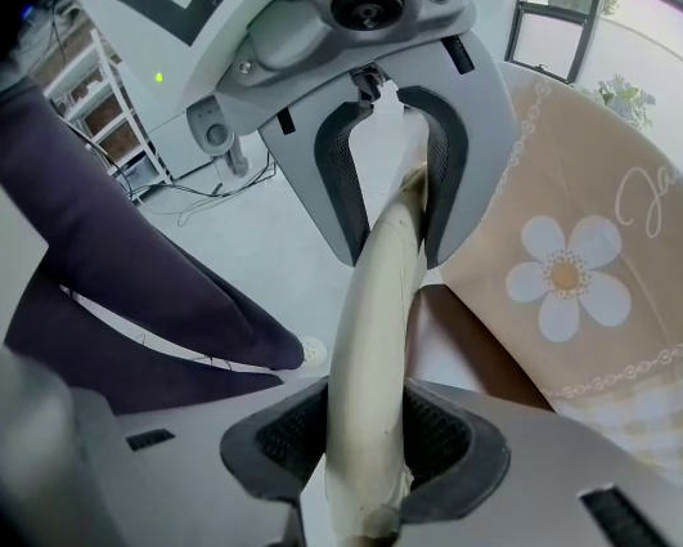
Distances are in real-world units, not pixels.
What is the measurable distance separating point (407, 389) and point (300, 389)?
56mm

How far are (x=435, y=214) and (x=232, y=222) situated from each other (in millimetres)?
1534

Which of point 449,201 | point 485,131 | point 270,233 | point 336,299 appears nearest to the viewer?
point 485,131

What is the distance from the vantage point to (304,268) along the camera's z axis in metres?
0.99

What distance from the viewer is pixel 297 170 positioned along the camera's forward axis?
9.5 centimetres

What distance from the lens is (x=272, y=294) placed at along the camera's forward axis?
95.6cm

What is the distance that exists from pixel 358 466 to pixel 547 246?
0.37 meters

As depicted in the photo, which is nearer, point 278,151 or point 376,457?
point 376,457

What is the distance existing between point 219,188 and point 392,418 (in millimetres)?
2112

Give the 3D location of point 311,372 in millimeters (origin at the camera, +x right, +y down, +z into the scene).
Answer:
(-121, 377, 692)

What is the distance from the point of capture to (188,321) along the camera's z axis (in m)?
0.36

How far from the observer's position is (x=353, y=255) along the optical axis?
0.13 metres

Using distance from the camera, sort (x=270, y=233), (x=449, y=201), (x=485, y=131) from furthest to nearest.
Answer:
(x=270, y=233) → (x=449, y=201) → (x=485, y=131)

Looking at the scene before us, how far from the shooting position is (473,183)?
0.244 ft

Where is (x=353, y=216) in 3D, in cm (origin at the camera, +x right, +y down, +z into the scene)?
(0.6, -3.3, 11.1)

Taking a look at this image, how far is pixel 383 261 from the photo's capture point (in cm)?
10.1

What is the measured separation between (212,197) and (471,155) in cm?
203.9

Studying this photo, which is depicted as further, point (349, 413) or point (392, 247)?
point (392, 247)

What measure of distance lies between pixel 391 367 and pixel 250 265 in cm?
114.2

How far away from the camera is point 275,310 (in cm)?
90.5

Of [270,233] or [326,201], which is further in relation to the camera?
[270,233]

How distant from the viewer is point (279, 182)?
144.2 cm

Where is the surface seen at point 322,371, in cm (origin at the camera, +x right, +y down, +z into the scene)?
(-8.2, 37.8, 70.3)
